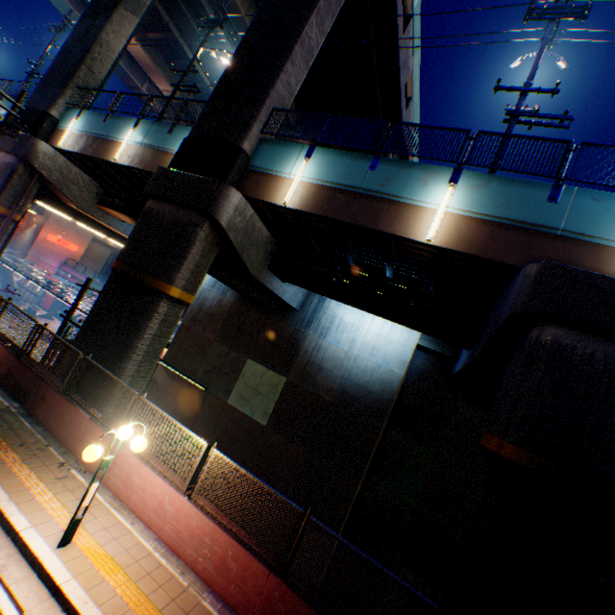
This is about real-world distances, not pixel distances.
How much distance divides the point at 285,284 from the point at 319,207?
6.86 meters

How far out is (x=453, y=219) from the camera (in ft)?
29.3

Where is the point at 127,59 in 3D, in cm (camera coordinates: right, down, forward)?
(-1851, -2552, 3159)

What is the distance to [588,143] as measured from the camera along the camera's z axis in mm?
8141

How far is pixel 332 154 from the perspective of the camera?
35.7 ft

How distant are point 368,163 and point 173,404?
1877 cm

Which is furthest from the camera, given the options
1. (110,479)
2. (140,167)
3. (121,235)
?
(121,235)

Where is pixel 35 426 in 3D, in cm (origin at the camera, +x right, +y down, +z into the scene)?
(-753, 328, 850)

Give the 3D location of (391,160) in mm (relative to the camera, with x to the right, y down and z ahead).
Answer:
(2749, -4792, 10055)

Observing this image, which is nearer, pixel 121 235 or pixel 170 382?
pixel 170 382

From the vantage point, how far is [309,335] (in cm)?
1877

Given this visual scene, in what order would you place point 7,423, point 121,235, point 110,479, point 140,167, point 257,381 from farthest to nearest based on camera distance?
1. point 121,235
2. point 257,381
3. point 140,167
4. point 7,423
5. point 110,479

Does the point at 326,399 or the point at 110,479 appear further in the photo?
the point at 326,399

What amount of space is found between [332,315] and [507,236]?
1128cm

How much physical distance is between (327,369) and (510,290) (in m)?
11.3

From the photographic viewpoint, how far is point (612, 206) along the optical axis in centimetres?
770

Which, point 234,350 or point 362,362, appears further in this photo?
point 234,350

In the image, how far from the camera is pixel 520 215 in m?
8.33

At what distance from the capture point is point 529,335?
7.09 m

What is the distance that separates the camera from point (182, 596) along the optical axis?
224 inches

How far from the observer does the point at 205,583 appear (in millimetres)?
6109

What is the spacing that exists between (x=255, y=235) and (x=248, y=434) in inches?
470

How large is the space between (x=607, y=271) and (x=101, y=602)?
12.2 m
